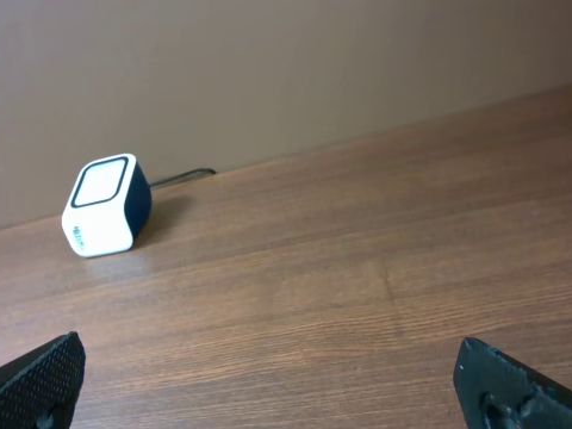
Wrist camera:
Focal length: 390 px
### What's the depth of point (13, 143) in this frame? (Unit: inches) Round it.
23

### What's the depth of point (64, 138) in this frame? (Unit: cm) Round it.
58

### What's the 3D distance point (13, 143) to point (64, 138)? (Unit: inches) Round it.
3

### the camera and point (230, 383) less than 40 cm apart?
yep

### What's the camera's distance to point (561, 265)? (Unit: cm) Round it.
30

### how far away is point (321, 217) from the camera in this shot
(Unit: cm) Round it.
44

